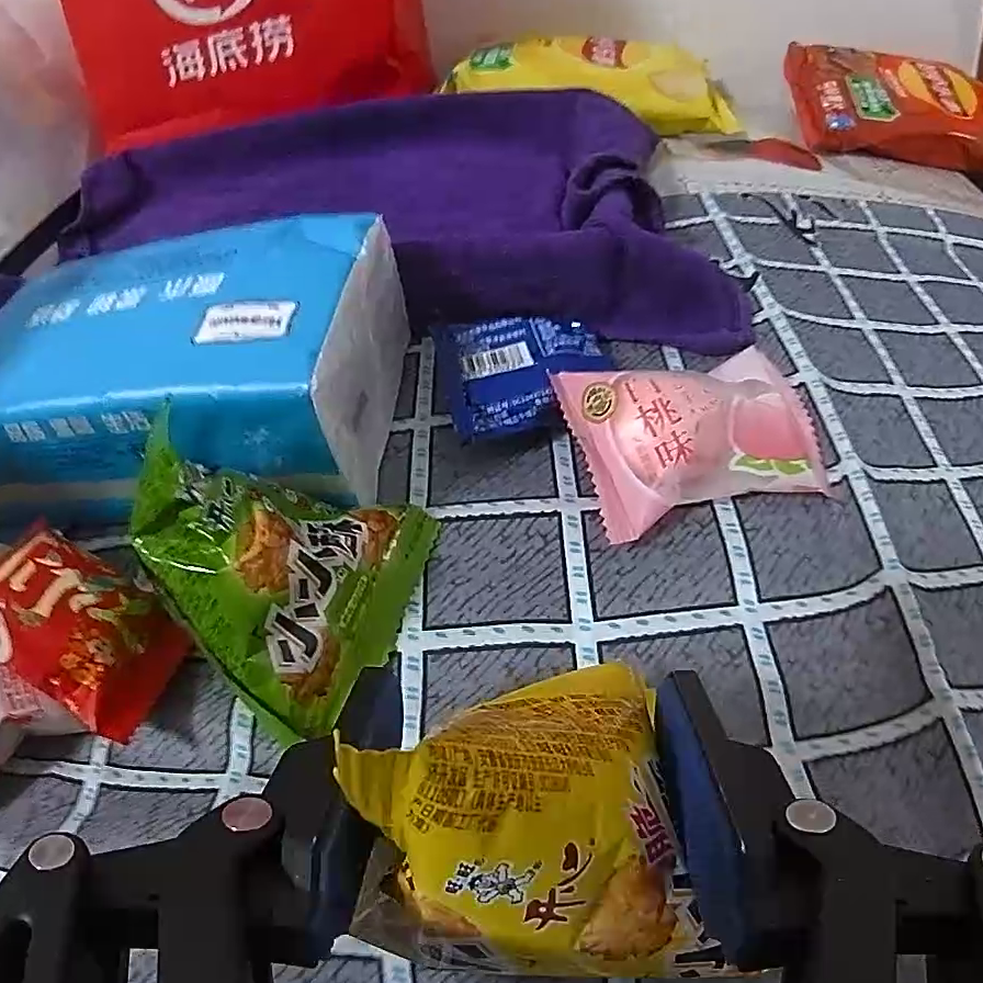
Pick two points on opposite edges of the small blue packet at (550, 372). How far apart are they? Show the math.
Physical size: about 5.5 cm
Opposite edges: (438, 387), (613, 364)
Size in pixels = sqrt((613 - 438)^2 + (387 - 364)^2) = 177 px
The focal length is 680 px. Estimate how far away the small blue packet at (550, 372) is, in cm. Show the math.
Depth = focal length * physical size / size in pixels = 680 * 5.5 / 177 = 21.1 cm
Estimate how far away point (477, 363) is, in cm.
20.6
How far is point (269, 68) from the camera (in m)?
0.329
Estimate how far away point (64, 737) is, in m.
0.145
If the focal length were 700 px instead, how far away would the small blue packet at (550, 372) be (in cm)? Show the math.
Depth = focal length * physical size / size in pixels = 700 * 5.5 / 177 = 21.8 cm
